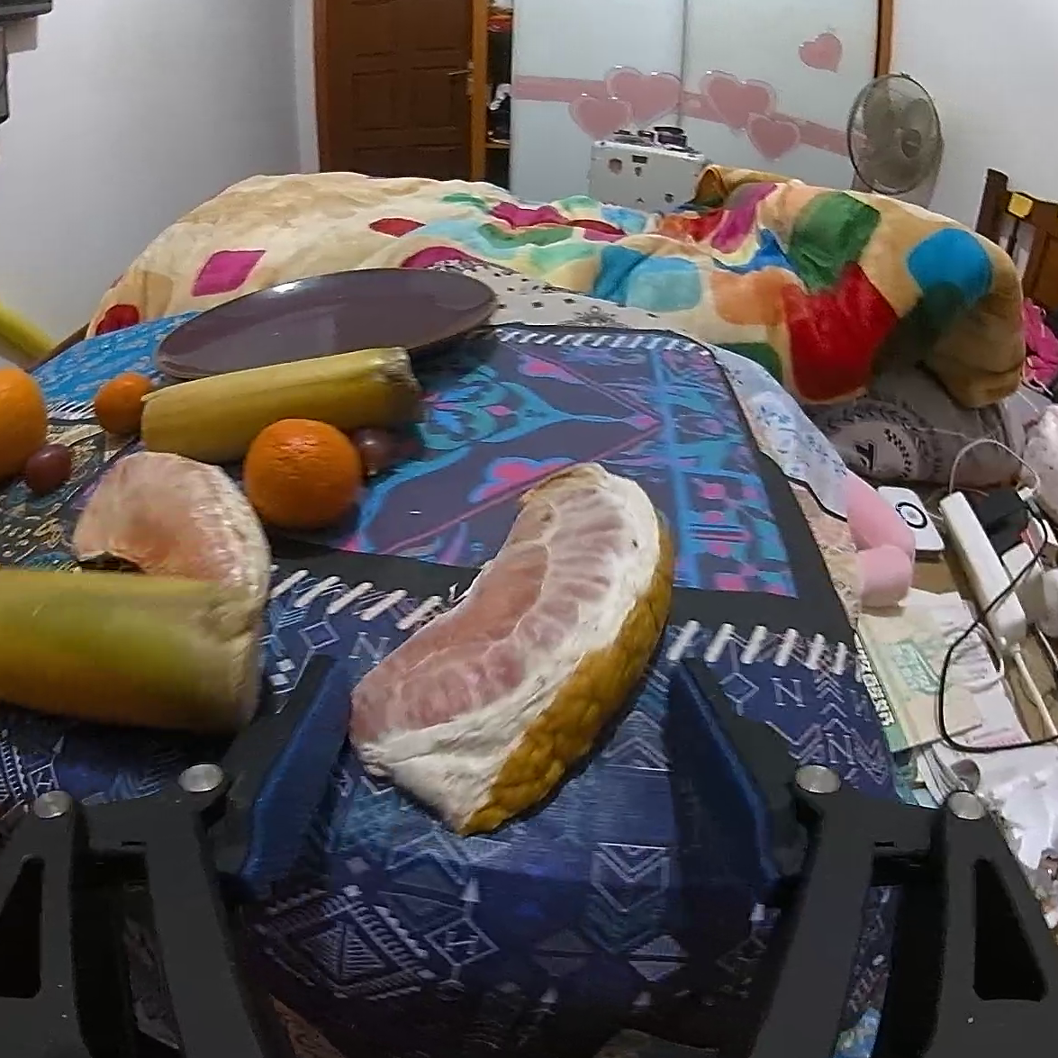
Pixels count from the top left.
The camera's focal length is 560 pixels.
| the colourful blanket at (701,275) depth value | 54.3 cm. |
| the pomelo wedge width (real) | 4.4 cm. |
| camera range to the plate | 30.7 cm. |
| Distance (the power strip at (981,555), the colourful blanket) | 41.7 cm. |
